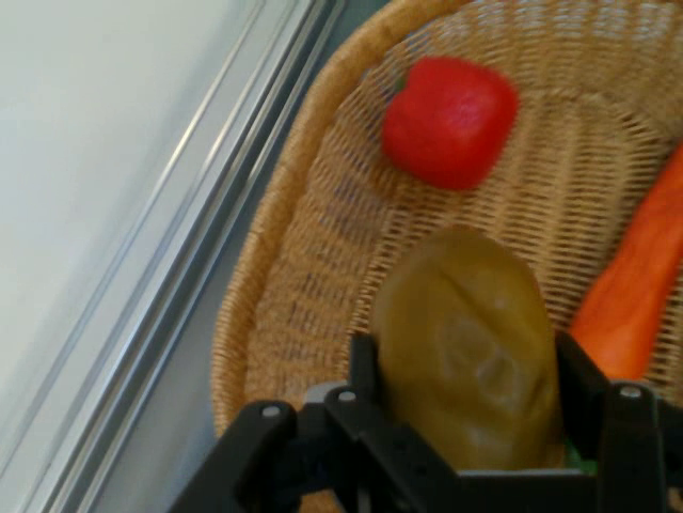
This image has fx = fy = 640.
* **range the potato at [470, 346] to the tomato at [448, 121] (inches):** 8.0
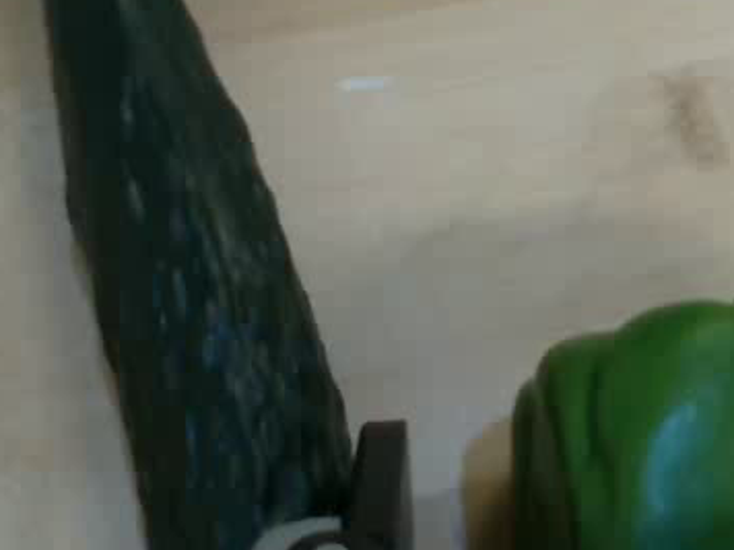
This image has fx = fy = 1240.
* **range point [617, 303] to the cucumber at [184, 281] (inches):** 3.3
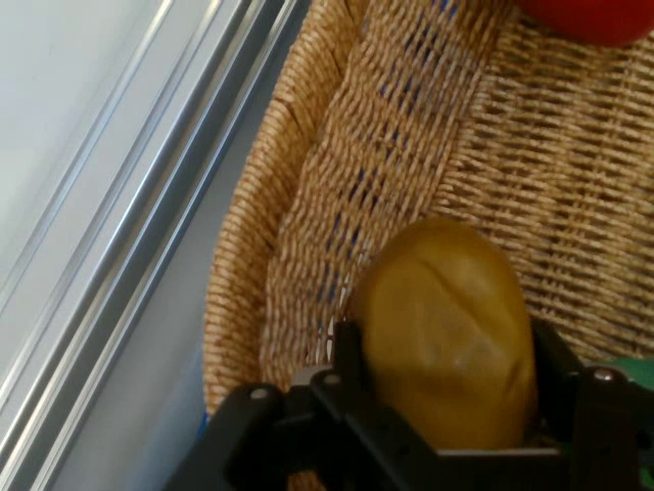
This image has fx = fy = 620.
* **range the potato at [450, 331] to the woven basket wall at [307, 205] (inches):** 3.1
